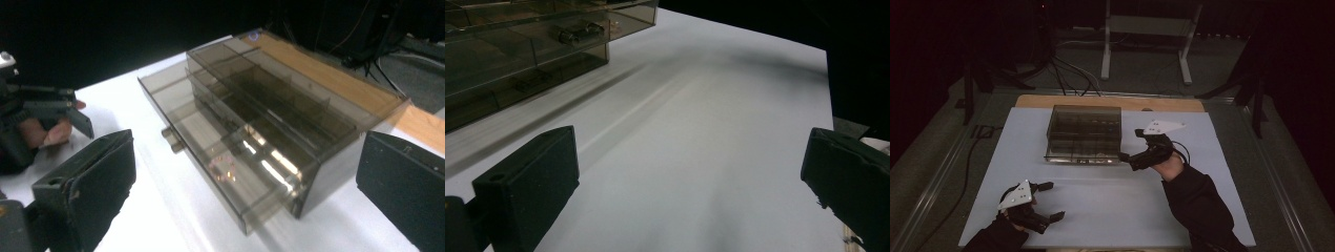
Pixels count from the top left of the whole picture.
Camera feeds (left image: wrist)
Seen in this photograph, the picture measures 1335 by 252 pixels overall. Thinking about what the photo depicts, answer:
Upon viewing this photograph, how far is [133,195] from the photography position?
283 mm

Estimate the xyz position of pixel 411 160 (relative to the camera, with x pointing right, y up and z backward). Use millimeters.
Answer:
(56, -11, -67)

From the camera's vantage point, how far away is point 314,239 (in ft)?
0.765

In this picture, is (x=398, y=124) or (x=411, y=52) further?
(x=411, y=52)

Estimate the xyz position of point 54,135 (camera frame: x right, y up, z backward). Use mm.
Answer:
(-209, -11, -281)

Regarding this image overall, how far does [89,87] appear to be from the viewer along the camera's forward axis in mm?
460

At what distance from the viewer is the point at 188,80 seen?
0.336 meters

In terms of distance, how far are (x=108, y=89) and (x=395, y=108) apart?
18.06 inches

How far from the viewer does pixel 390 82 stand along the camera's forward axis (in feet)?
4.720

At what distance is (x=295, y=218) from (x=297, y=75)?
0.615ft

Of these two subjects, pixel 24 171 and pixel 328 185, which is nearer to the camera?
pixel 328 185

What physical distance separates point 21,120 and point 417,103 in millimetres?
1701

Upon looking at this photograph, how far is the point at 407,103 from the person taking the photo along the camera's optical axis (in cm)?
22.3

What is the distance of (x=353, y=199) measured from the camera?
0.851ft

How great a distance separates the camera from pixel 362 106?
0.835 ft

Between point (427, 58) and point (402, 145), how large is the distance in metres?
2.110

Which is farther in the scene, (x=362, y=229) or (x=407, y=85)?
(x=407, y=85)
